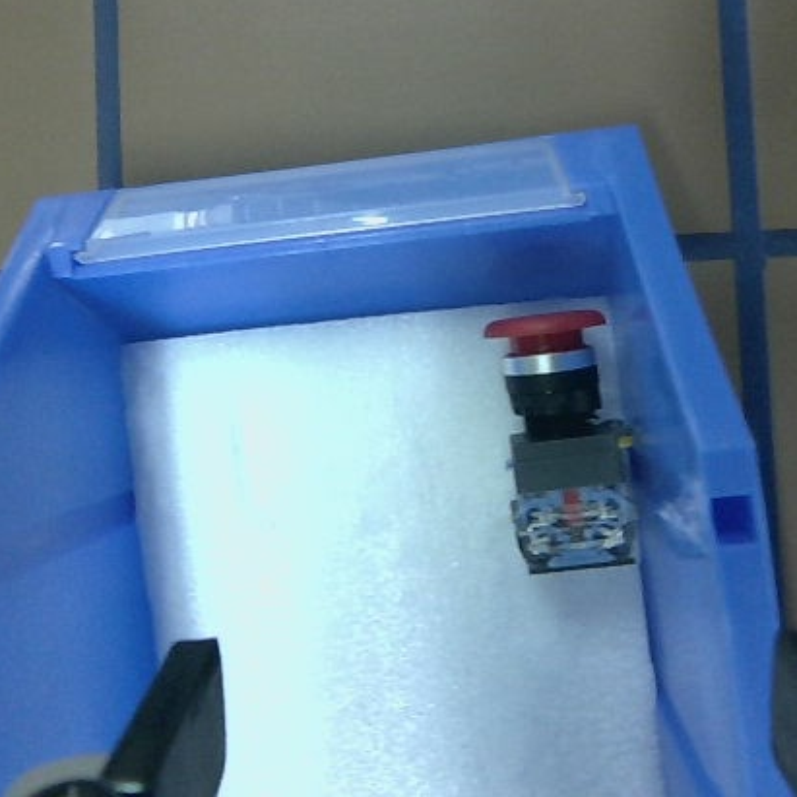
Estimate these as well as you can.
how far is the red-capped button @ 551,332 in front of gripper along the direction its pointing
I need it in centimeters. 14.9 cm
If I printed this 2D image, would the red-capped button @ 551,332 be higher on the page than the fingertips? Yes
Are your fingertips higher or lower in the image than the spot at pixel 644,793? Higher
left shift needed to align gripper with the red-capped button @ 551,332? No
